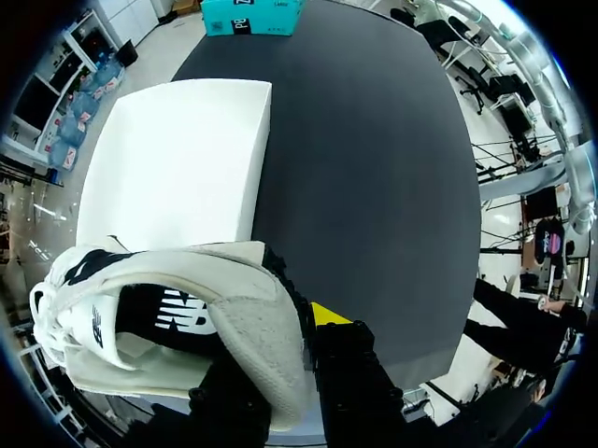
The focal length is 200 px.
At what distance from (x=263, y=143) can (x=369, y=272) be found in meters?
0.312

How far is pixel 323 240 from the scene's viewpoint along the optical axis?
36.3 centimetres

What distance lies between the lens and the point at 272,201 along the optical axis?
1.166ft

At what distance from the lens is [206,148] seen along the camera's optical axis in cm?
20.5

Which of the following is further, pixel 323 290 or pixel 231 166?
pixel 323 290

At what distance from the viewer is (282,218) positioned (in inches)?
14.01

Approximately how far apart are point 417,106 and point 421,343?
2.209ft

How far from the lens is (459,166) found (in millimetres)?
434

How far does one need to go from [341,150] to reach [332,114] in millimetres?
96

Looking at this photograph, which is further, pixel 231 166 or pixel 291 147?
pixel 291 147

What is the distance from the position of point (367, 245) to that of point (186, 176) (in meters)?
0.334

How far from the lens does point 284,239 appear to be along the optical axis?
35.4 cm

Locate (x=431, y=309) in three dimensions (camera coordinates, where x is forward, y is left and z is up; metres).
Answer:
(0.389, -0.343, -0.206)

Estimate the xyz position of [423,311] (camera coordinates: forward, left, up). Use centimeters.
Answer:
(38.6, -31.4, -20.5)

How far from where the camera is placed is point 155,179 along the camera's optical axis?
0.194 meters

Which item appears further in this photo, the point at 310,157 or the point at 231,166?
the point at 310,157

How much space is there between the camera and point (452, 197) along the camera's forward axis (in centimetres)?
41.9

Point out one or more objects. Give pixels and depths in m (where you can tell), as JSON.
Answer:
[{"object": "shoe", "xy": [215, 317]}, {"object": "white box", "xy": [177, 159], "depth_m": 0.200}, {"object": "teal shoebox", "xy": [252, 14]}]
